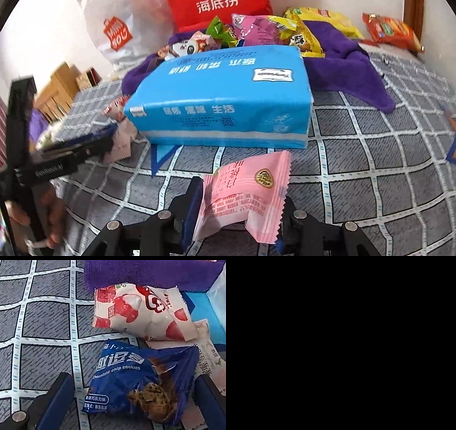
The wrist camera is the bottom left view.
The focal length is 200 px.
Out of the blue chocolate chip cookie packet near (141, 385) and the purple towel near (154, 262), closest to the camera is the blue chocolate chip cookie packet.
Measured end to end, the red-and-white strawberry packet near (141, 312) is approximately 7 cm.
